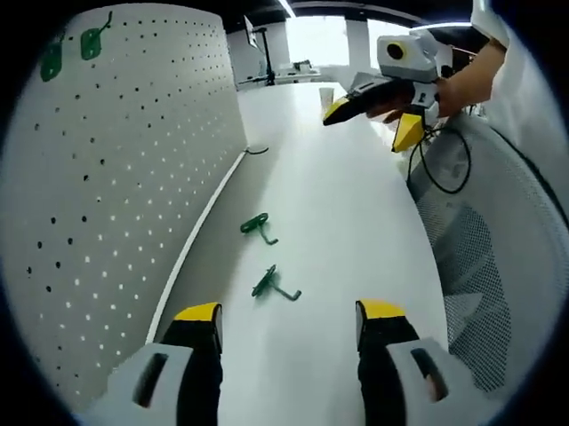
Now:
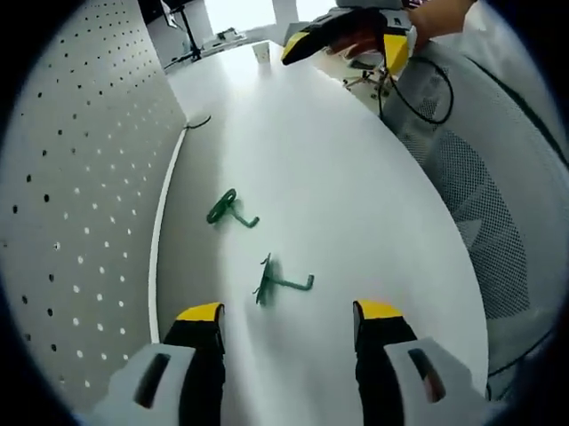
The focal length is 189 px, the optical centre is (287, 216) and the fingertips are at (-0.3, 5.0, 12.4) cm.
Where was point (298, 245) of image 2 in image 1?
[300, 266]
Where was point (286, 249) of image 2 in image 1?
[291, 266]
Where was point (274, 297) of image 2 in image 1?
[266, 299]
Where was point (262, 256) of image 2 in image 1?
[271, 266]
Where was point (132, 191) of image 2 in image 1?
[179, 199]
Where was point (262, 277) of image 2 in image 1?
[263, 279]
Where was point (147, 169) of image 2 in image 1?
[198, 185]
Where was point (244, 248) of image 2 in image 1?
[260, 258]
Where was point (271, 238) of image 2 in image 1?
[283, 255]
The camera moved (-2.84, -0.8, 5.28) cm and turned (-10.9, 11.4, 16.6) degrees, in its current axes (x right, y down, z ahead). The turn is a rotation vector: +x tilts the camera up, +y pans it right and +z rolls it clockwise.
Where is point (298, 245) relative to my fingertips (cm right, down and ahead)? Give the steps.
In image 1: (300, 266)
Lens distortion: small
Corrected for the turn = (300, 266) rotated by (10.9, -11.4, -16.6) degrees = (271, 229)
Disparity in x = 271 - 298 = -27 px
Pixels from centre = 271 - 287 = -16 px
Depth = (focal length * move right - pixels from centre * move ahead) / disparity = (189 * (-2.84) - (-16) * 5.28) / (-27) = (-536.76 - (-84.48)) / (-27) = -452.28 / (-27) = 16.8 cm
Right of the camera = (x - centre x) * depth / focal length = (298 - 287) * 16.8 / 189 = 1.0 cm
Down from the camera = (y - centre y) * depth / focal length = (245 - 216) * 16.8 / 189 = 2.6 cm
From the fingertips = (right, down, depth) - fingertips = (1.0, 2.6, 16.8) - (-0.3, 5.0, 12.4) = (1.3, -2.4, 4.4) cm
Is that point where the fingertips would close? no
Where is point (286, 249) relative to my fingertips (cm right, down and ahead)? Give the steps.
In image 1: (291, 266)
Lens distortion: small
Corrected for the turn = (291, 266) rotated by (10.9, -11.4, -16.6) degrees = (263, 232)
Disparity in x = 263 - 286 = -23 px
Pixels from centre = 263 - 287 = -24 px
Depth = (focal length * move right - pixels from centre * move ahead) / disparity = (189 * (-2.84) - (-24) * 5.28) / (-23) = (-536.76 - (-126.72)) / (-23) = -410.04 / (-23) = 17.8 cm
Right of the camera = (x - centre x) * depth / focal length = (286 - 287) * 17.8 / 189 = -0.1 cm
Down from the camera = (y - centre y) * depth / focal length = (249 - 216) * 17.8 / 189 = 3.1 cm
From the fingertips = (right, down, depth) - fingertips = (-0.1, 3.1, 17.8) - (-0.3, 5.0, 12.4) = (0.2, -1.9, 5.4) cm
Is that point where the fingertips would close? no
